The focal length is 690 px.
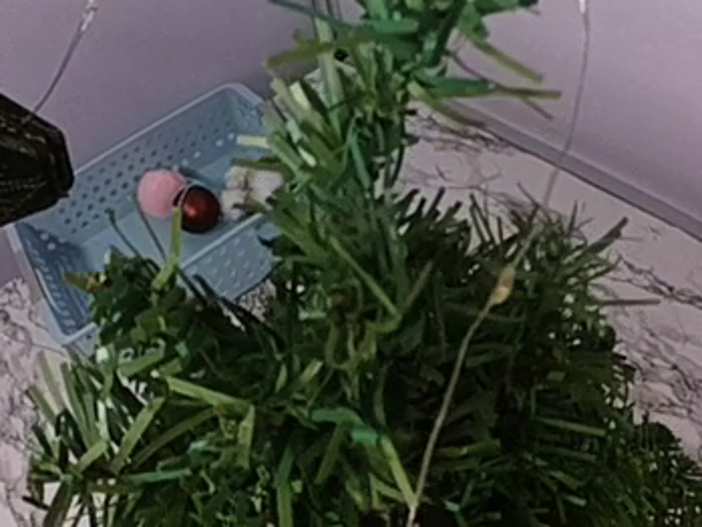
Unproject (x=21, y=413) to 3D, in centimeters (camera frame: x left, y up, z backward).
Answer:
(31.2, -14.7, -60.1)

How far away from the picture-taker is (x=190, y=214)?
0.688m

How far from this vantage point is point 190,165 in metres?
0.764

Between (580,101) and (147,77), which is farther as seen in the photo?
(147,77)

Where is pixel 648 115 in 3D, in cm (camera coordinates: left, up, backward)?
(-27.9, 13.5, -59.8)

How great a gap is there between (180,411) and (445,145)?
65.0 centimetres

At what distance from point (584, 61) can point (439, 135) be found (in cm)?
19.5

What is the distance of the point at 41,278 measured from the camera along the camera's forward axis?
61.2 cm

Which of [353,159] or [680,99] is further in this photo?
[680,99]

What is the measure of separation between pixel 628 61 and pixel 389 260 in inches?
21.70

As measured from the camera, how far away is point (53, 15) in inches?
25.61

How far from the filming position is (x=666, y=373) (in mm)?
517

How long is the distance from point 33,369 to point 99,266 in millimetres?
132

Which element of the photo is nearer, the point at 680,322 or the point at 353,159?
the point at 353,159

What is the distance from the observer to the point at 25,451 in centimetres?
57.2

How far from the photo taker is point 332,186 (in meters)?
0.117

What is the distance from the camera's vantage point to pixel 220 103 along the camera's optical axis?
29.35 inches
